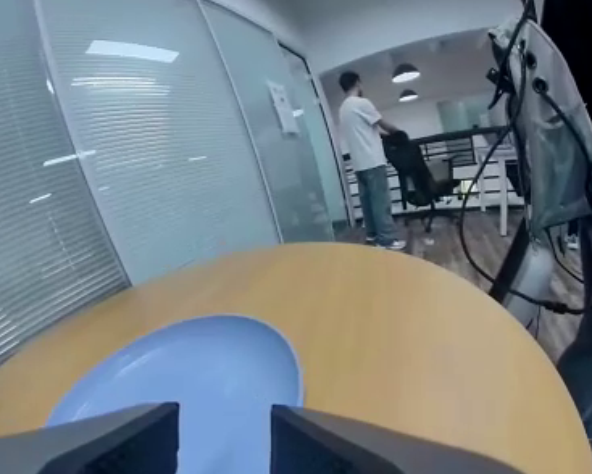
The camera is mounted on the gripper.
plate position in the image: (178, 376)
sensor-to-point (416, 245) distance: 2.369 m
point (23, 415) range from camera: 0.135 m
